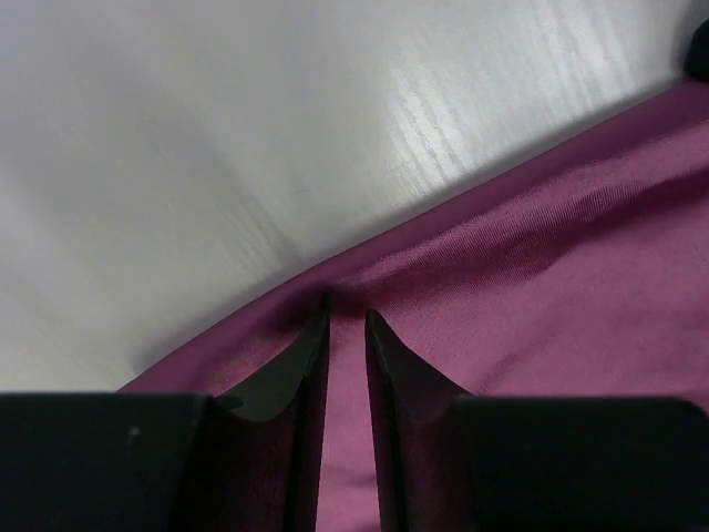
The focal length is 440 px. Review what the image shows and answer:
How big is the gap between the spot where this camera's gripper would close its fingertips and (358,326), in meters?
0.007

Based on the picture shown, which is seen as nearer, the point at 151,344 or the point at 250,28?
the point at 250,28

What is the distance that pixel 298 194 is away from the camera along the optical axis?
0.138m

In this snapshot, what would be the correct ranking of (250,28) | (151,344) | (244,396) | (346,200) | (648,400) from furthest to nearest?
(151,344) → (346,200) → (250,28) → (244,396) → (648,400)

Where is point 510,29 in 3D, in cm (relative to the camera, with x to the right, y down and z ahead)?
(4.3, -6.6, 12.0)

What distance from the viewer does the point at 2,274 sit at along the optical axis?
148mm

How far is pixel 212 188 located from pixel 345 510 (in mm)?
153

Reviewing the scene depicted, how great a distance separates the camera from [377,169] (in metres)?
0.135

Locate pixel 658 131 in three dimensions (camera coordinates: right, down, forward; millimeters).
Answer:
(89, -40, 127)

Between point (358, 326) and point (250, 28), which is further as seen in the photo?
point (358, 326)

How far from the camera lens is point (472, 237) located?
13.9 cm

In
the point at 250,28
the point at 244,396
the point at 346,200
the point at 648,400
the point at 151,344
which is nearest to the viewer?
the point at 648,400

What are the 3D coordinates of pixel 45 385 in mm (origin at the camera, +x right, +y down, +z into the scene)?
(-122, 46, 169)

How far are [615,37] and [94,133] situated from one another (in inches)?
6.04

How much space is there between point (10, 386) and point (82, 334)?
4.2 centimetres

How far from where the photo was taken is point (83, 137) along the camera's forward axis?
5.11 inches

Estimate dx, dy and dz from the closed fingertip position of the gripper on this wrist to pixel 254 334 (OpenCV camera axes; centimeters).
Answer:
(-3.2, 0.5, 0.4)

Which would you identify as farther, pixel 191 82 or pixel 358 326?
pixel 358 326

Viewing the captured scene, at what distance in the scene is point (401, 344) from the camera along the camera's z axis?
0.368 ft

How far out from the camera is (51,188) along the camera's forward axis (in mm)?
136

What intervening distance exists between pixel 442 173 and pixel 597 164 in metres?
0.046

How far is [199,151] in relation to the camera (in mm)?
132

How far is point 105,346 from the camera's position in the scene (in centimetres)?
16.2

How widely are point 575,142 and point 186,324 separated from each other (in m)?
0.144

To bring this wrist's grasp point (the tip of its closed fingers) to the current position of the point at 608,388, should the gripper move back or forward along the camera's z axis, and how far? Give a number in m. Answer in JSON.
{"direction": "forward", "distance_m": 0.023}

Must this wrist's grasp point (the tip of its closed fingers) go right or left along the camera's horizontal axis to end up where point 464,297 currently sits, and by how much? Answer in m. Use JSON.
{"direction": "right", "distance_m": 0.041}

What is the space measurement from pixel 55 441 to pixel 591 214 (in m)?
0.145
